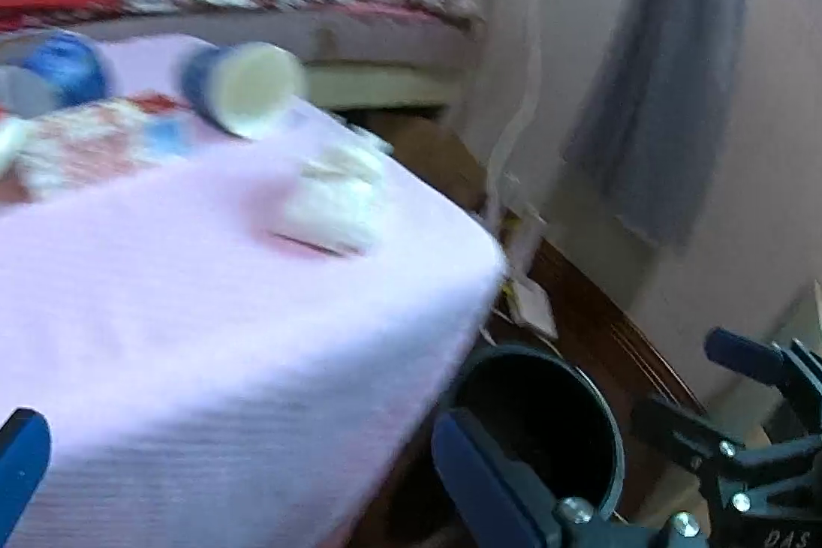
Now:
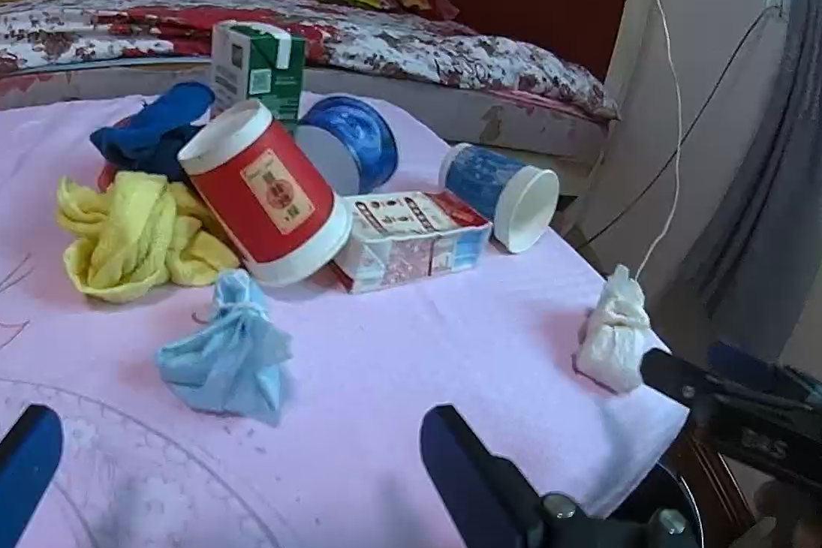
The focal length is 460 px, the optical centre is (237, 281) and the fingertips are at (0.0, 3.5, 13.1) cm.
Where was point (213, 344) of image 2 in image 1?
out of view
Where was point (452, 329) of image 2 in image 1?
[131, 217]
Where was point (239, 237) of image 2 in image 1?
out of view
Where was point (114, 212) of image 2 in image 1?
out of view
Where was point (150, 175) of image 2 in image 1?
out of view
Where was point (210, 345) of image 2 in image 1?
out of view
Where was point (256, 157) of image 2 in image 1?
out of view
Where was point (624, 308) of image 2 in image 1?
[336, 157]
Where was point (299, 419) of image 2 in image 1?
out of view
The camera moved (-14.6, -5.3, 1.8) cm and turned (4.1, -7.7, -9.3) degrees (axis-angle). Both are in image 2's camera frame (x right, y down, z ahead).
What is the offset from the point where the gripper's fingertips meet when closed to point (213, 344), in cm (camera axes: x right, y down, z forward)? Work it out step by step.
Same point in image 1: out of view, so can't triangulate
Depth by eye ~ 19.1 cm
Right of the camera = (x - centre x) * depth / focal length = (213 - 237) * 19.1 / 460 = -1.0 cm
Down from the camera = (y - centre y) * depth / focal length = (344 - 281) * 19.1 / 460 = 2.6 cm
From the fingertips = (right, down, depth) - fingertips = (-1.0, 2.6, 19.1) - (0.0, 3.5, 13.1) = (-1.0, -0.9, 6.0) cm
If I closed now, would that point be between the fingertips? no
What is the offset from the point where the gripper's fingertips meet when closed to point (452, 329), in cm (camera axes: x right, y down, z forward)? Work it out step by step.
Same point in image 1: (131, 217)
Lens distortion: too large to triangulate
Depth by eye ~ 24.3 cm
Right of the camera ~ 12.3 cm
Down from the camera ~ 2.8 cm
From the fingertips = (right, down, depth) - fingertips = (12.3, 2.8, 24.3) - (0.0, 3.5, 13.1) = (12.3, -0.7, 11.2) cm
If I closed now, would that point be between the fingertips? no
